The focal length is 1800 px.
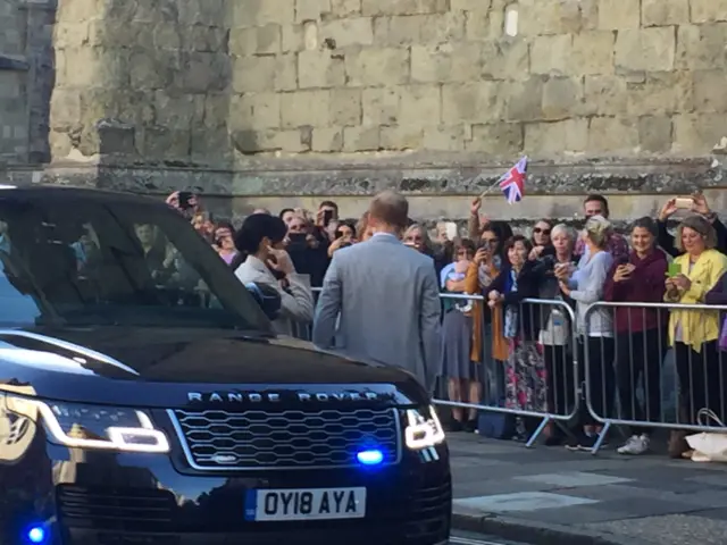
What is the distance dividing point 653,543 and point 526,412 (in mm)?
4581

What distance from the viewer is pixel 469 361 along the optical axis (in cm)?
1455

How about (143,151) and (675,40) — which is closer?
(675,40)

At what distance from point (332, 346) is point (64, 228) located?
2.16 m

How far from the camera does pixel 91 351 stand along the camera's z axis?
22.6 ft

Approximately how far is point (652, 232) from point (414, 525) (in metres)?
6.70

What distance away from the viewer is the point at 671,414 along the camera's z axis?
13148mm

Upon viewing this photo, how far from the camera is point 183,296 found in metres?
7.99

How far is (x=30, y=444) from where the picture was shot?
6480 mm

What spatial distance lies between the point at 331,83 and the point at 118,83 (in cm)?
248

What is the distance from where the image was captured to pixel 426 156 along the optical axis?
61.6ft

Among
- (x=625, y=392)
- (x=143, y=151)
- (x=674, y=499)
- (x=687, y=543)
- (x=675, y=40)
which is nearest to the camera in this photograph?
(x=687, y=543)

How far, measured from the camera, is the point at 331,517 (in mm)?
6664

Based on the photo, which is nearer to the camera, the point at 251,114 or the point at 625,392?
the point at 625,392

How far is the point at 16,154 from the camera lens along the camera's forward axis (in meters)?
28.5

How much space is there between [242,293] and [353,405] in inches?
62.1

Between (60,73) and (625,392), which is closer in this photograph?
(625,392)

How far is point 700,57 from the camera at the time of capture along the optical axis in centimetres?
1645

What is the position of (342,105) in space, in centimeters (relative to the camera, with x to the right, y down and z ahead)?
(-23, -182, 1948)

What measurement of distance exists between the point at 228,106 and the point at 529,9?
445 centimetres

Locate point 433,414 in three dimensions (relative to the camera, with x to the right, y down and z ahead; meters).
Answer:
(0.29, 0.59, 7.40)

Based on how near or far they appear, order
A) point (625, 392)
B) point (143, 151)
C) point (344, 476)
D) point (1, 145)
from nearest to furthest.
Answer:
1. point (344, 476)
2. point (625, 392)
3. point (143, 151)
4. point (1, 145)

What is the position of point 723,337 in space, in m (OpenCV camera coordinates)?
(2.51, 0.46, 12.58)
